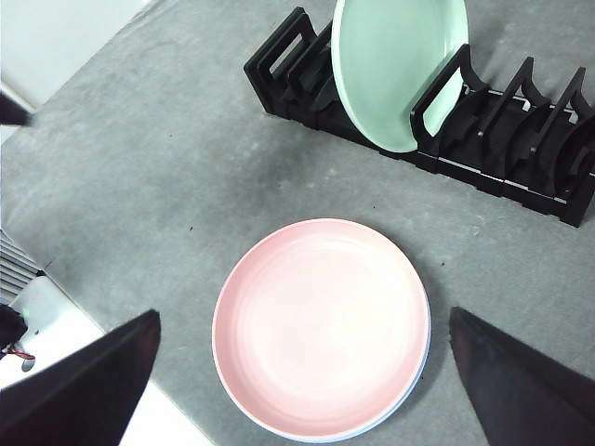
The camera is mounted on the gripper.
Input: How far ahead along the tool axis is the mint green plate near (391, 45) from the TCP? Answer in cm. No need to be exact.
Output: 35
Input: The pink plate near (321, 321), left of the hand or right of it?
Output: right
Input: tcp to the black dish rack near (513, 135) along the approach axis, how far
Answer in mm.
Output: 310
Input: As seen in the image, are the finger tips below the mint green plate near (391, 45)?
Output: yes
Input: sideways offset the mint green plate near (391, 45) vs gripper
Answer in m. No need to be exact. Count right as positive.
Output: +0.09
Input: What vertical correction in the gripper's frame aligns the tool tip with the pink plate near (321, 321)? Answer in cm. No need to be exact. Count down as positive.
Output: +16
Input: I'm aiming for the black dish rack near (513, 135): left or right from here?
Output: right
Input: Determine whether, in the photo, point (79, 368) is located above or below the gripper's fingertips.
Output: below
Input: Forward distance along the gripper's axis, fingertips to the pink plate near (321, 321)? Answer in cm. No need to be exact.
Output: 24
